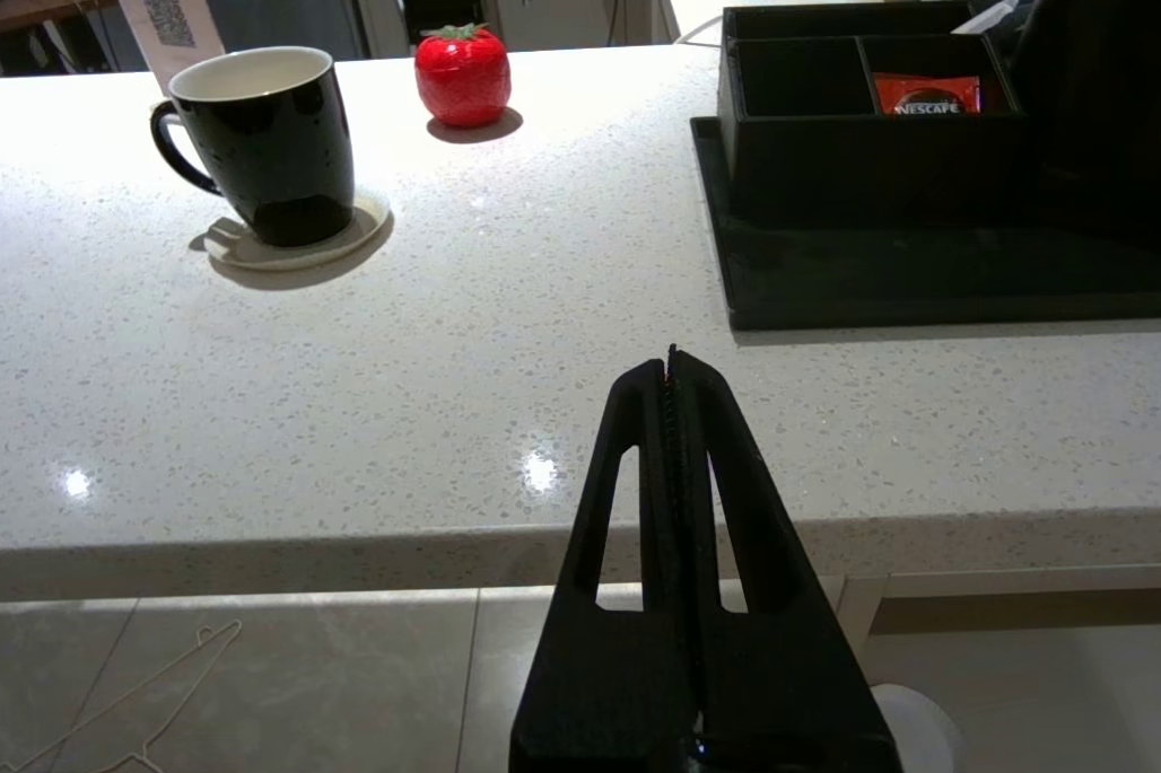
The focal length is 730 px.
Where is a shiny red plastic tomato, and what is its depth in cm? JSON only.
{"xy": [462, 66], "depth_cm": 53.6}
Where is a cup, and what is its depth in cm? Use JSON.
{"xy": [256, 103], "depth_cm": 38.0}
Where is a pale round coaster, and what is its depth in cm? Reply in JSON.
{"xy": [230, 246], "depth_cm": 45.3}
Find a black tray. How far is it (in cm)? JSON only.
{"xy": [809, 278], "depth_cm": 38.3}
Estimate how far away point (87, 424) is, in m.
0.334
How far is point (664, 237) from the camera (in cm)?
43.1
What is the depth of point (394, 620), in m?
1.188
